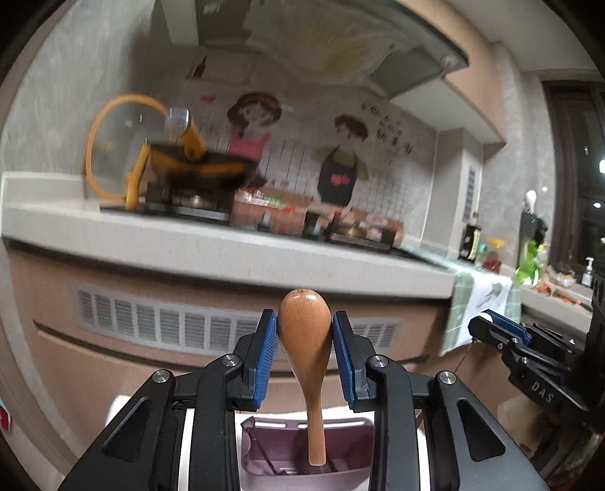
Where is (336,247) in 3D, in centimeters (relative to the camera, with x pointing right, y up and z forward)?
(4.7, 1.1, 33.2)

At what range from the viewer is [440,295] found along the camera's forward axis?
398mm

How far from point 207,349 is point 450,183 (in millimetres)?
1180

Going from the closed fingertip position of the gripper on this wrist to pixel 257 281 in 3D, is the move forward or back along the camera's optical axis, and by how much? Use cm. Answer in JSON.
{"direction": "forward", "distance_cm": 15.1}

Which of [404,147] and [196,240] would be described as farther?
[404,147]

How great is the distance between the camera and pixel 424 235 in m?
1.091

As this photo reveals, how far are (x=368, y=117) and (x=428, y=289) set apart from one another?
84.2 cm

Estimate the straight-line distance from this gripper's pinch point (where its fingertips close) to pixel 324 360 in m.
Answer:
0.029

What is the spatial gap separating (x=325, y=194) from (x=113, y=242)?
796 mm

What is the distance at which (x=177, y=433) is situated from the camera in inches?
2.07

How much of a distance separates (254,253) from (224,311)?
0.324ft

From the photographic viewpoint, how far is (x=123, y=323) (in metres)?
0.257

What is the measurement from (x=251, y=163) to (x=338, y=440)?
0.569 meters

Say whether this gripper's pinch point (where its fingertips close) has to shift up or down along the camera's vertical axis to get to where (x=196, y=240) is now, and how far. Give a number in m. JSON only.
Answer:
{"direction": "up", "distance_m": 0.052}

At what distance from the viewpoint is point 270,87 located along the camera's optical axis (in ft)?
2.401

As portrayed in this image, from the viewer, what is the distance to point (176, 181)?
450mm

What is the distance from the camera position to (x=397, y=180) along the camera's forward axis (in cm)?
98.9

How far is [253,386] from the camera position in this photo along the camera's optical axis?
2.73 inches

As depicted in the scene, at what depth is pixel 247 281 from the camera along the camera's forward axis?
278 millimetres

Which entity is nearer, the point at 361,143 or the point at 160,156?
the point at 160,156

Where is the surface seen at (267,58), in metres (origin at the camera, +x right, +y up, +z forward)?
(-0.146, 0.806, 0.687)

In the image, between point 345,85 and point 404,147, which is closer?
point 345,85

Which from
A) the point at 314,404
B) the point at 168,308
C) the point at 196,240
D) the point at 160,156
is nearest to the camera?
the point at 314,404

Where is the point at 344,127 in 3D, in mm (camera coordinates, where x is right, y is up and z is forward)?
(173, 538, 857)

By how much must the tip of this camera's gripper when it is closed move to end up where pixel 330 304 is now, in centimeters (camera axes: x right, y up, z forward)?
(4.1, -4.1, 21.9)

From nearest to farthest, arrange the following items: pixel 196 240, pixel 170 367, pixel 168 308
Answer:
pixel 196 240 → pixel 168 308 → pixel 170 367
